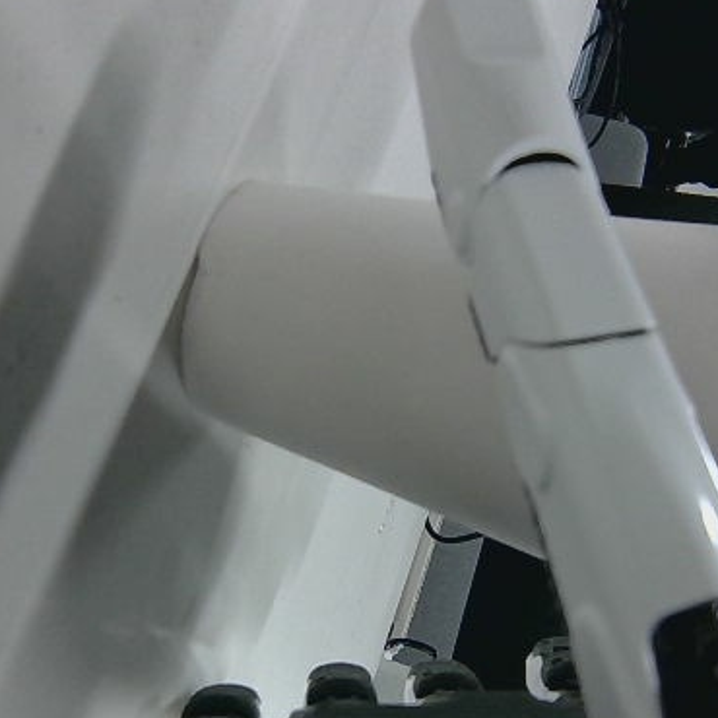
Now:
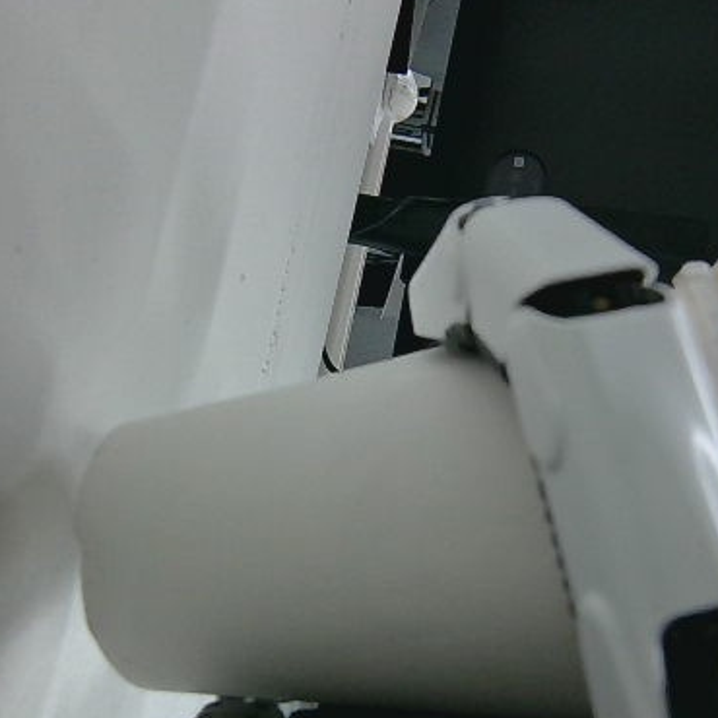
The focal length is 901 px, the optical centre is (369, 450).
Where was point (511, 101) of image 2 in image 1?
hidden
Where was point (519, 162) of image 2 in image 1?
hidden
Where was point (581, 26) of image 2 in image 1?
hidden
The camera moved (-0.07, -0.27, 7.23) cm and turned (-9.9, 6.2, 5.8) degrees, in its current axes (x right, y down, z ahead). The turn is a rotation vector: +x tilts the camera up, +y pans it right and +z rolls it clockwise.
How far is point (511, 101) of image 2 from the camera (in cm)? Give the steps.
Same point in image 1: hidden, so can't triangulate
Depth by eye ≈ 70.0 cm
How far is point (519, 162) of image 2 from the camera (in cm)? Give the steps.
Same point in image 1: hidden, so can't triangulate
Depth by eye ≈ 69.4 cm
